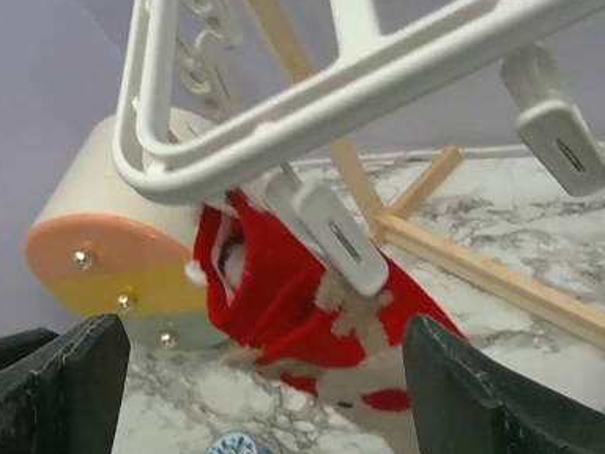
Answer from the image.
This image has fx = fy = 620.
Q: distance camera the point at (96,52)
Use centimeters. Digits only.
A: 84.3
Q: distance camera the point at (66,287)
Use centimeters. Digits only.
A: 67.3
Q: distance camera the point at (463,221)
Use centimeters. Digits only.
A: 70.0
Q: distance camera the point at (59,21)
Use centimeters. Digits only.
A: 79.6
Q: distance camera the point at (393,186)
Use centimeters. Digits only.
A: 79.2
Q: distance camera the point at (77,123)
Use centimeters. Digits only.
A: 82.0
